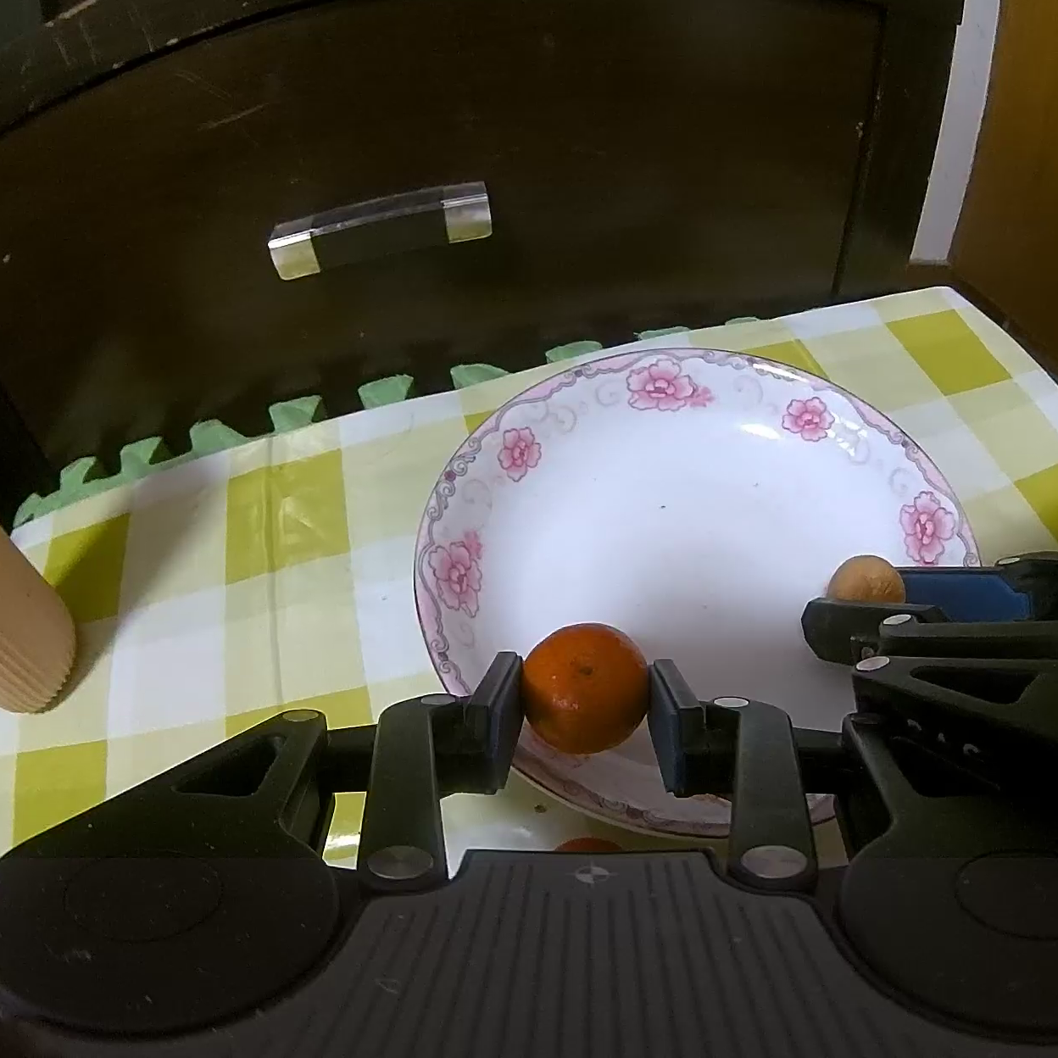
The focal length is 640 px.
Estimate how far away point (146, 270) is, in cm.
21.1
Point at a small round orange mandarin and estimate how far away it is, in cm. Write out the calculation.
Position in the image: (585, 681)
Opposite edges: (584, 623), (584, 754)
Apparent span = 754 - 623 = 131 px
Real span ~ 3.1 cm
Distance = focal length * real span / apparent span = 640 * 3.1 / 131 = 15.1 cm
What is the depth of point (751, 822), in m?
0.07
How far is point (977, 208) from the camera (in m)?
0.68
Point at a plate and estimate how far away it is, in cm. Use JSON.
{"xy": [670, 497], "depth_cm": 23.8}
